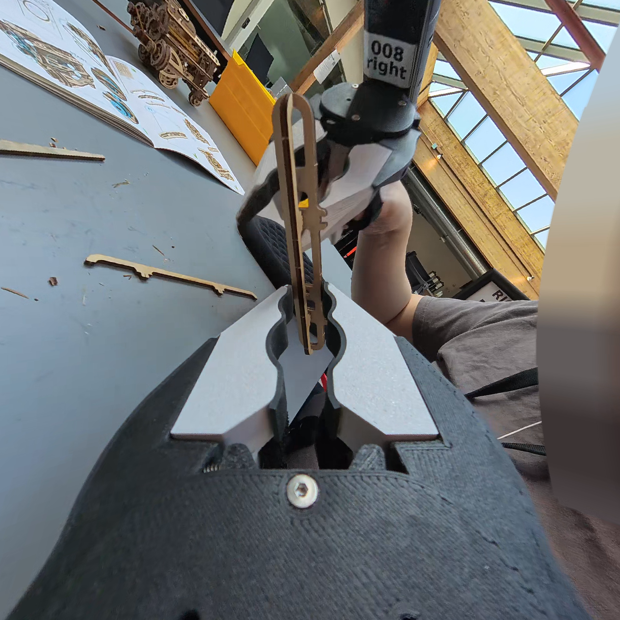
how far apart the yellow bin seen at column 241, row 108 and the open instruction booklet seen at column 100, row 84
(in mm) A rough figure will do. Tell me briefly.
Just about 365mm.
depth from camera for the thin notched wooden strip seen at column 167, row 274
(in mm) A rough figure will do. Answer in a sentence.
The thin notched wooden strip seen at column 167, row 274 sits about 171mm away.
Is it the case that the grey table seen at column 84, row 369 lies farther from the camera than the assembled wooden model seen at column 174, row 50? True or false?
false
Depth-wise, the open instruction booklet seen at column 100, row 84 or the yellow bin seen at column 241, row 108: which comes first? Answer in a sentence.
The open instruction booklet is closest.
How far into the scene is the spot at pixel column 567, row 551, counting from the camera? (in mm) A rough figure will do. Tell me briefly.
Close to 165mm.
The spot at pixel column 506, row 342: less than 390mm from camera? True or false?
true
Checking: how far is the spot at pixel column 411, row 98 from my camera right now? (in mm) A rough figure will do. Tell me briefly.
202mm, roughly.
